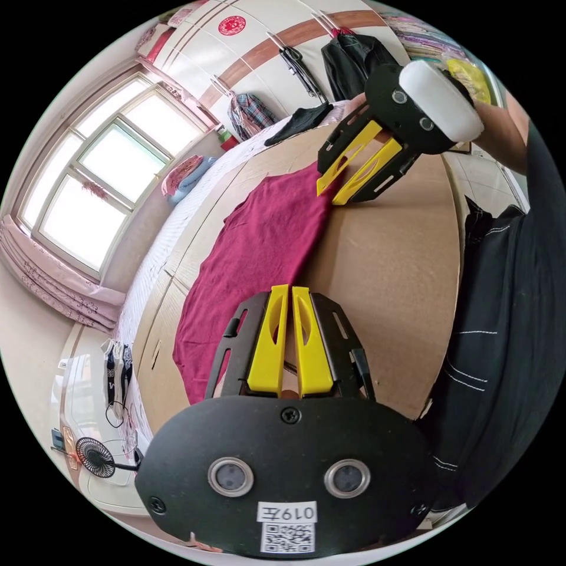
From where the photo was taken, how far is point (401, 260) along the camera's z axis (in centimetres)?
26.1

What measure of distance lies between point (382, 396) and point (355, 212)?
0.377m

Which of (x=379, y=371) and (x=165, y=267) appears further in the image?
(x=165, y=267)

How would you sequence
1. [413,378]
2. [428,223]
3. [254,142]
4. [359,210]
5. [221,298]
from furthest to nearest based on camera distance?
1. [254,142]
2. [221,298]
3. [359,210]
4. [428,223]
5. [413,378]

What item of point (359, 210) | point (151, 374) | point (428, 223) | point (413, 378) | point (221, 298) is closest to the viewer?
point (413, 378)

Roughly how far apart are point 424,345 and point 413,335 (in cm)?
2.5

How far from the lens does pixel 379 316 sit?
25.3 centimetres

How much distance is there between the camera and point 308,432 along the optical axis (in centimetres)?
8.3

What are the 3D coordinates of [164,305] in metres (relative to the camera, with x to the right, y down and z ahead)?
(-0.709, 0.101, 0.808)

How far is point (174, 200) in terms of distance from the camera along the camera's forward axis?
8.956 feet

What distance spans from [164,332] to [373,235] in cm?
94.3

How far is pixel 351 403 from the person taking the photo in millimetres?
97

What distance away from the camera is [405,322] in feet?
0.739

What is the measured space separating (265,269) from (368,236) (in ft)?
0.840

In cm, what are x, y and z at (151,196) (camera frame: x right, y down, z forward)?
(-313.7, -209.7, 271.2)

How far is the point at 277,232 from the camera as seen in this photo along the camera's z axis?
440 millimetres

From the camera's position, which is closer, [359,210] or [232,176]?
[359,210]

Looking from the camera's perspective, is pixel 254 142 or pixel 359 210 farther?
pixel 254 142

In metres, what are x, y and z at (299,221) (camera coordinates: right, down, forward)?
(0.032, -0.173, 0.414)

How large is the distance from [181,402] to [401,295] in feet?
2.331

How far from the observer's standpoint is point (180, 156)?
9.562ft

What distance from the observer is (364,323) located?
0.866 feet

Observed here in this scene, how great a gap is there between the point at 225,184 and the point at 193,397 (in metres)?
1.289
